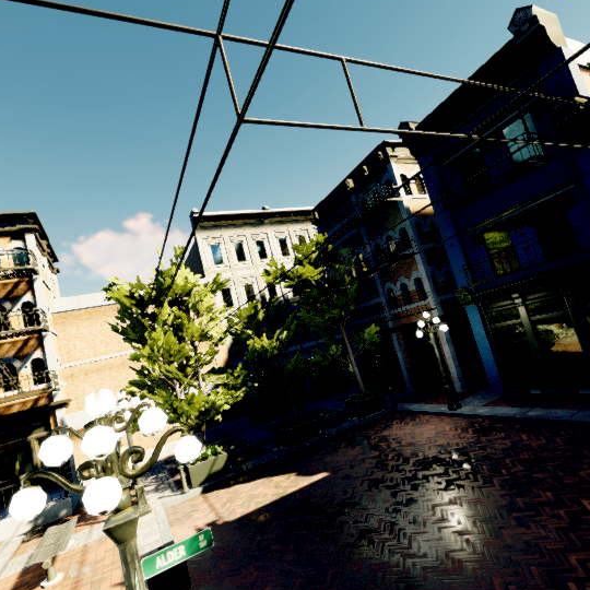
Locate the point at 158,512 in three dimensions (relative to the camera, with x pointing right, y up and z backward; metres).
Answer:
(-3.96, -6.35, -9.96)

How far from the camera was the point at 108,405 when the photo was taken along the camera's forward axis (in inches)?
119

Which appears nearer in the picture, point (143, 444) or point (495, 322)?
point (495, 322)

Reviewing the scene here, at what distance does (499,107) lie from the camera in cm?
1215

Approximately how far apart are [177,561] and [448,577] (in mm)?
4197

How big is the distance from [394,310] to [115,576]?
14975 mm

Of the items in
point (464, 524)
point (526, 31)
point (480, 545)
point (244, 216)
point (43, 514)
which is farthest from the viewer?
point (244, 216)

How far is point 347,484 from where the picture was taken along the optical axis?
29.5 ft

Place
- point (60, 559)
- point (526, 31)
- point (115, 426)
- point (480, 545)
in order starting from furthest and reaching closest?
point (526, 31) > point (60, 559) > point (480, 545) > point (115, 426)

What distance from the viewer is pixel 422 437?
11.1 meters

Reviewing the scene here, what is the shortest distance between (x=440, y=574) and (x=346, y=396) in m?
16.5

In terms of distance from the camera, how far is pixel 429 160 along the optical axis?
14564mm

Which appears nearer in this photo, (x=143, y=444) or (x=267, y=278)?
(x=267, y=278)

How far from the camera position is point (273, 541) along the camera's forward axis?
7149mm

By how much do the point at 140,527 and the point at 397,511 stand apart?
6954 millimetres

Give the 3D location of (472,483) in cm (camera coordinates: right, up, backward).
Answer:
(383, -407, -744)

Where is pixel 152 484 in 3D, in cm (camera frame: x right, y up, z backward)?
(-544, -723, -1307)

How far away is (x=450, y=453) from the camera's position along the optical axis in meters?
9.26

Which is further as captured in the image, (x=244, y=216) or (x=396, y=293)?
(x=244, y=216)

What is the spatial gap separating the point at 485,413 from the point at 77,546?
41.2ft

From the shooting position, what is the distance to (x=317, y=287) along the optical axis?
50.7 feet

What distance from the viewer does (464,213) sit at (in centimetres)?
1383

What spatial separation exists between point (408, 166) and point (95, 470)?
18144 mm
